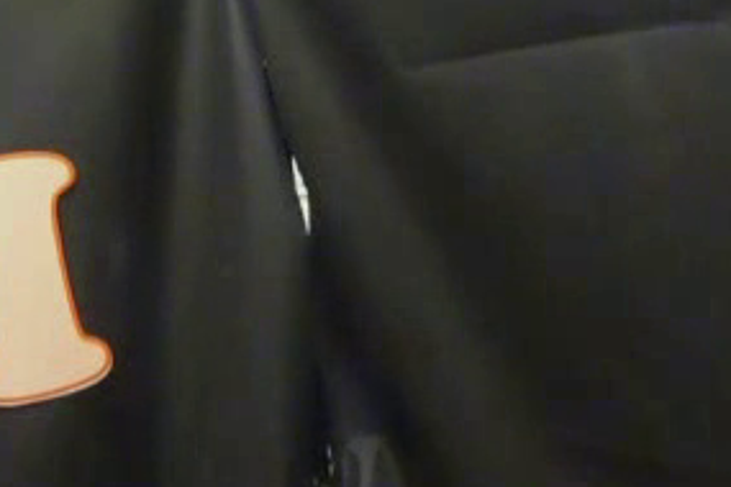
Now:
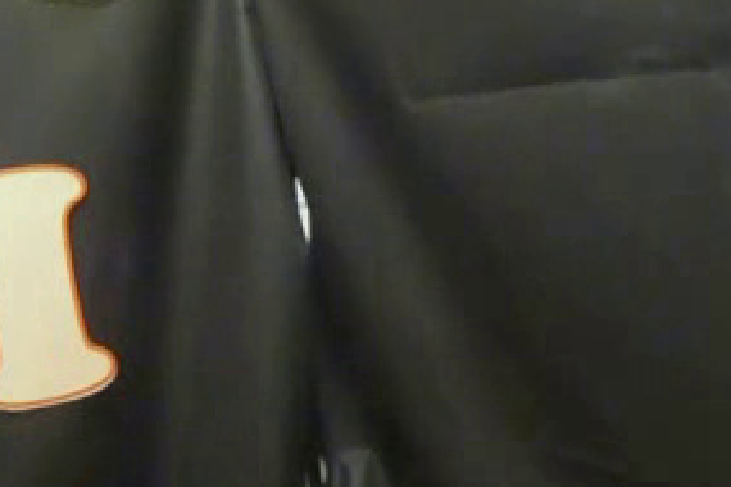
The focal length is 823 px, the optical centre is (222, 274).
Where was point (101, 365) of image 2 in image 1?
[96, 357]
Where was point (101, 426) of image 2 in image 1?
[97, 420]
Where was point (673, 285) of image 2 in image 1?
[685, 253]
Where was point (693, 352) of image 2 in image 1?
[709, 324]
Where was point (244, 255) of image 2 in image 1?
[243, 239]
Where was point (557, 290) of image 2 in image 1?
[563, 263]
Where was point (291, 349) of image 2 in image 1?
[290, 335]
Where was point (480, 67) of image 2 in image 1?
[473, 32]
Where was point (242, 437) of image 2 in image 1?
[243, 427]
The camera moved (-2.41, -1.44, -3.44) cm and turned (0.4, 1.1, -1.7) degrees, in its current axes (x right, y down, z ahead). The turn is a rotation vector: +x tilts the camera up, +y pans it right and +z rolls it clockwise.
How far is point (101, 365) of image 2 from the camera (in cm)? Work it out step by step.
Match in image 1: (96, 357)
Lens distortion: too large to triangulate
Depth by eye ≈ 100.3 cm
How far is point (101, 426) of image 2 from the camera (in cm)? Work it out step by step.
Match in image 1: (97, 420)
Lens distortion: too large to triangulate
Depth by eye ≈ 100.6 cm
